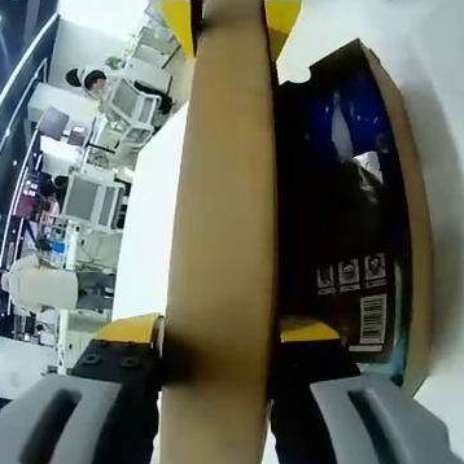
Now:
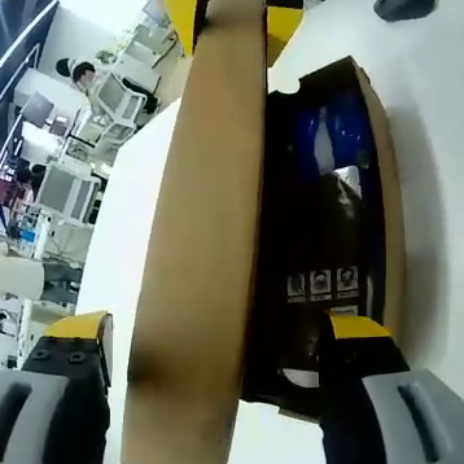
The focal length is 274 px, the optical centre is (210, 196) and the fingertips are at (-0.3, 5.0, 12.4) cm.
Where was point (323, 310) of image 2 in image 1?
[352, 300]
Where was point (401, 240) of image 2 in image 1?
[426, 224]
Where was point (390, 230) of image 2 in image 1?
[413, 214]
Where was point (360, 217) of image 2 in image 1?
[382, 202]
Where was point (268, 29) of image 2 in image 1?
[268, 22]
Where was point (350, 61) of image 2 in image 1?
[358, 44]
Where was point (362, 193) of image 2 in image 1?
[383, 179]
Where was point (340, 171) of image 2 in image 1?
[359, 158]
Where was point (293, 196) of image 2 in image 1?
[314, 186]
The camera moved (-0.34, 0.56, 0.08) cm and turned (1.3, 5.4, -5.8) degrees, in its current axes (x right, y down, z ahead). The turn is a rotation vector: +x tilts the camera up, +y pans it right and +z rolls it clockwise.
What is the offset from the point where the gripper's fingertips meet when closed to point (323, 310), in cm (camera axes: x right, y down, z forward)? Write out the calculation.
In image 1: (352, 300)
Lens distortion: too large to triangulate
Estimated depth ~ 17.5 cm
Right of the camera ~ 8.2 cm
Down from the camera ~ 8.3 cm
From the fingertips = (right, down, depth) - fingertips = (8.2, 8.3, 17.5) - (-0.3, 5.0, 12.4) = (8.5, 3.3, 5.1) cm
Between the fingers? no
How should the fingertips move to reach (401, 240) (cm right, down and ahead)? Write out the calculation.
In image 1: (426, 224)
Lens distortion: too large to triangulate
Estimated depth ~ 18.6 cm
Right of the camera ~ 15.9 cm
Down from the camera ~ 3.6 cm
From the fingertips = (right, down, depth) - fingertips = (15.9, 3.6, 18.6) - (-0.3, 5.0, 12.4) = (16.2, -1.4, 6.2) cm
Between the fingers? no
